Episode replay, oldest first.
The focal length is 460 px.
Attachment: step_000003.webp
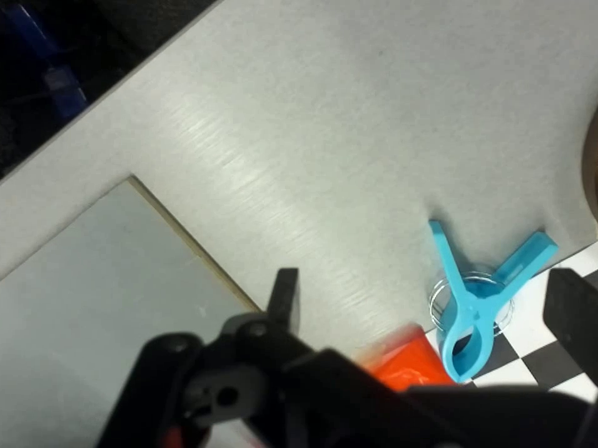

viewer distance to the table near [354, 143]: 28 cm
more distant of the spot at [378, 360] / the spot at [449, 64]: The spot at [378, 360]
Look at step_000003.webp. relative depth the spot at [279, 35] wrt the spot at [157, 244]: -6 cm
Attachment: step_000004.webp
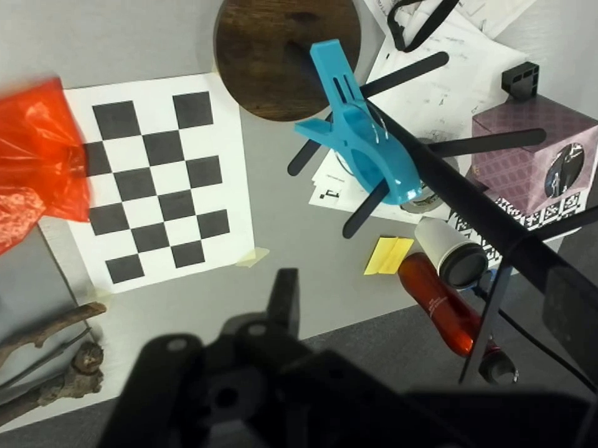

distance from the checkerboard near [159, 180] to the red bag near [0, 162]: 15 cm
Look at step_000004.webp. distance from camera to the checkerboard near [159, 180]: 56 cm
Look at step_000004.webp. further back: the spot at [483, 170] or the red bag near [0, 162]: The spot at [483, 170]
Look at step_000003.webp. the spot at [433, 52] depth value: 25 cm
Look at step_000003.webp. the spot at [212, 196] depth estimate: 30 cm
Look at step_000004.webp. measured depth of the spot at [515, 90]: 64 cm
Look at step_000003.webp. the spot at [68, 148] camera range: 29 cm
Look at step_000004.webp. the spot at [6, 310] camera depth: 58 cm
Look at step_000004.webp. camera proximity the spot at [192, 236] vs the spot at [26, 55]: The spot at [26, 55]
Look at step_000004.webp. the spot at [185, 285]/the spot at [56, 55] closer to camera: The spot at [56, 55]
